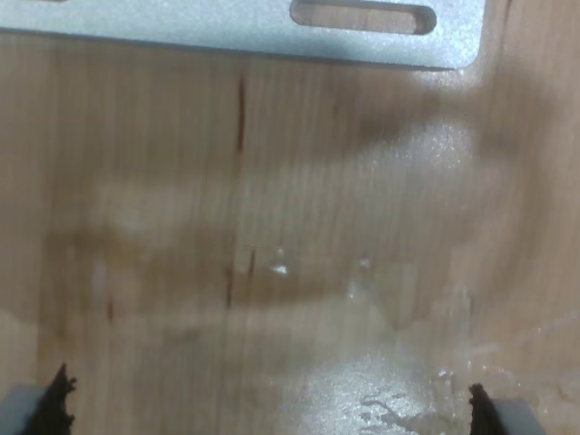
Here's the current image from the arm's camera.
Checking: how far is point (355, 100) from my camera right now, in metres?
0.170

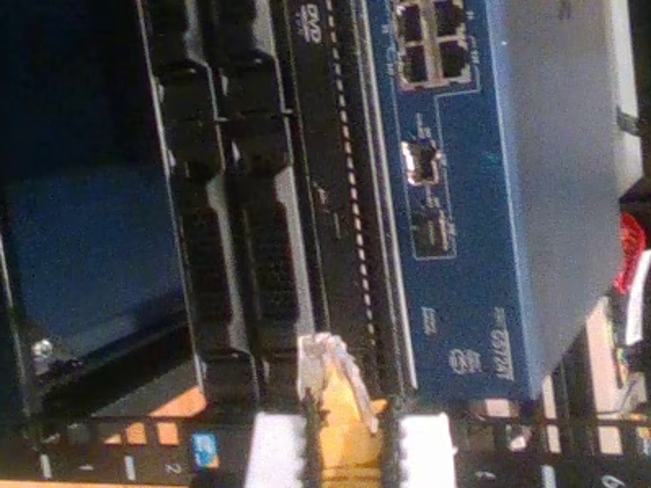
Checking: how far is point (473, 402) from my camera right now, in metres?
0.368

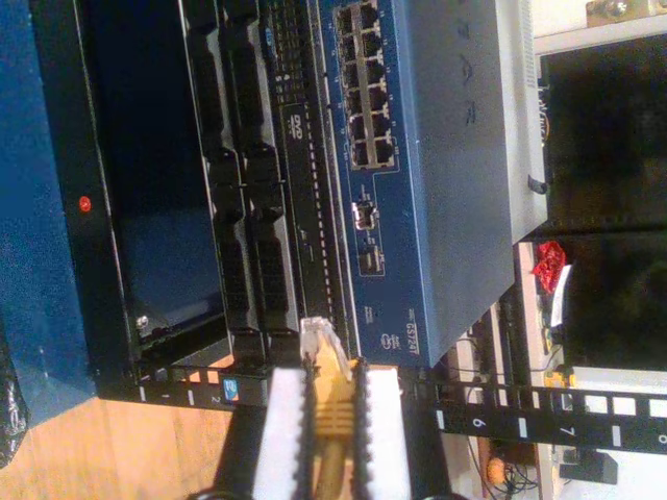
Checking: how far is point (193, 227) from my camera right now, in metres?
0.548

